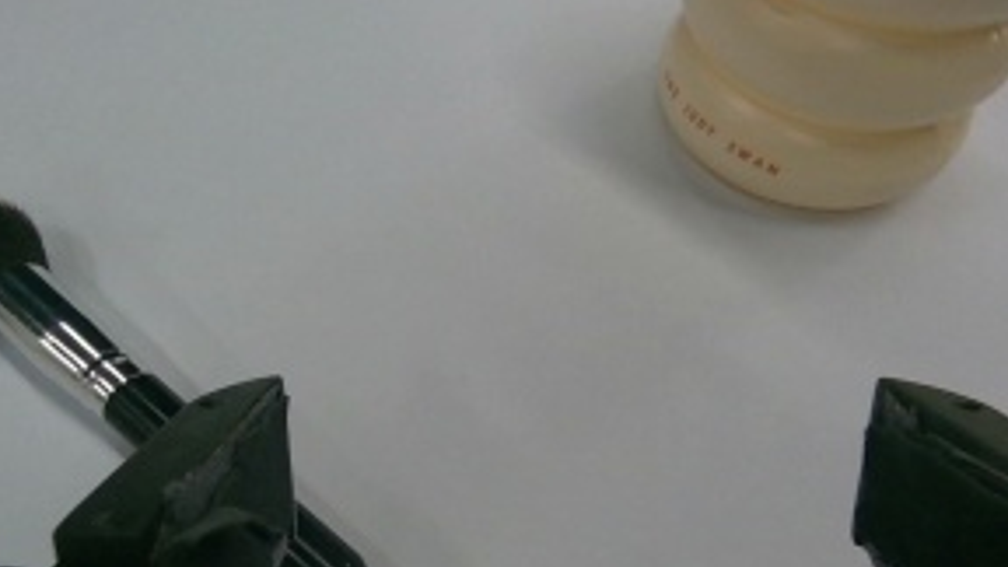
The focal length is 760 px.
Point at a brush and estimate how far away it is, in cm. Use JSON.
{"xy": [61, 327], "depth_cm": 19.4}
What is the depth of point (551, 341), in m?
0.221
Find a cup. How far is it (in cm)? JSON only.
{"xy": [831, 103], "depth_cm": 21.0}
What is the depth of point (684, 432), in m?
0.207
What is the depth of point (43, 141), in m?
0.255
